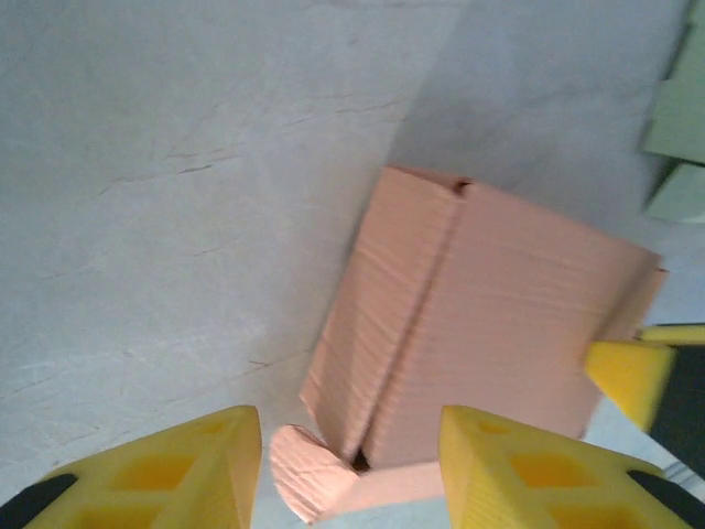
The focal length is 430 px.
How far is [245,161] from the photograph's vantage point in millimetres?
137

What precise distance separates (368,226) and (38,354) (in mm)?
114

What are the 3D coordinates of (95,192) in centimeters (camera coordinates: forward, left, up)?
(12.1, 7.1, 2.1)

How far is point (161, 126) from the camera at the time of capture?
0.12 metres

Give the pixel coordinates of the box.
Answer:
(496,331)

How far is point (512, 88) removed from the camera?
17.7 centimetres

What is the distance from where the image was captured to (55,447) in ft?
0.47

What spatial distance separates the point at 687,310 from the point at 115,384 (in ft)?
1.32

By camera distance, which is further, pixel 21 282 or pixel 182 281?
pixel 182 281

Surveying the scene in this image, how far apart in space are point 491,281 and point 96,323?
0.13m

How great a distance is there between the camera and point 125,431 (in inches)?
6.01

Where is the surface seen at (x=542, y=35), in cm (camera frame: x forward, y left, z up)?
(17.4, -8.0, 9.3)

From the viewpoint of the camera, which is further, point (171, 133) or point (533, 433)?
point (171, 133)

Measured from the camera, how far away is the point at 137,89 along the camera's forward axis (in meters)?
0.12

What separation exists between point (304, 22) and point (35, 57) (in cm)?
7.2

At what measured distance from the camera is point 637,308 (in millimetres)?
207

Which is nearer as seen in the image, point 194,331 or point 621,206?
point 194,331

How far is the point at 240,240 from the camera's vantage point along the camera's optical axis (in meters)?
0.15
